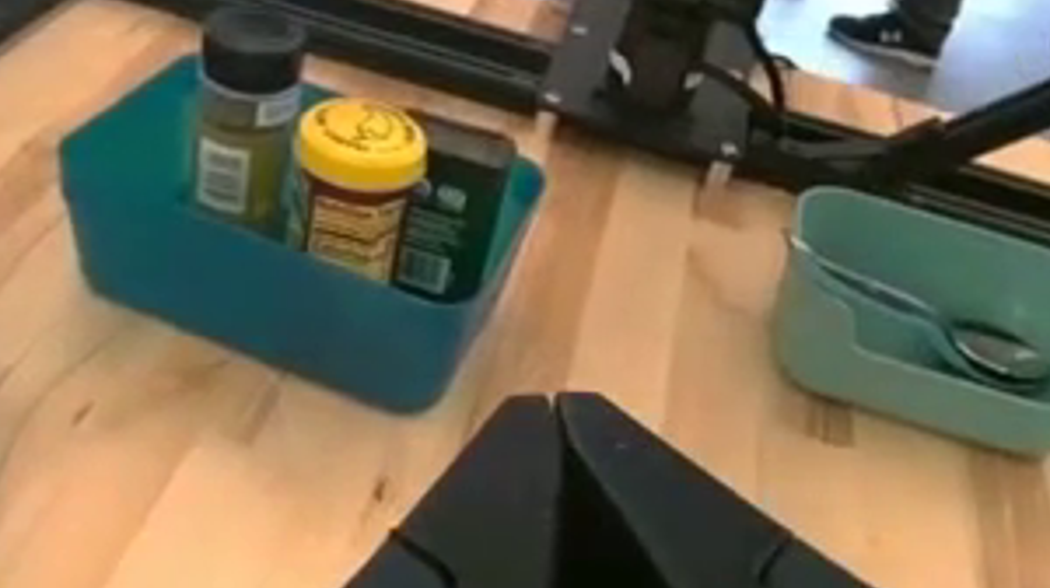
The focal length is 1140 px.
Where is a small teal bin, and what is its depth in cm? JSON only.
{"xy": [180, 267], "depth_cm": 46.0}
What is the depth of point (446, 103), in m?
0.69
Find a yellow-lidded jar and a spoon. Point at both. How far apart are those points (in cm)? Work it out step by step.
Yellow-lidded jar: at (358, 173), depth ~ 41.8 cm
Spoon: at (1009, 355), depth ~ 56.4 cm
Gap across the image ~ 32.2 cm
Depth gap = 56.4 - 41.8 = 14.6 cm
Straight-line distance = sqrt(gap across the image**2 + depth gap**2) = sqrt(32.2**2 + 14.6**2) = 35.4 cm
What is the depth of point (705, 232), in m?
0.63
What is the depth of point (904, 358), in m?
0.54
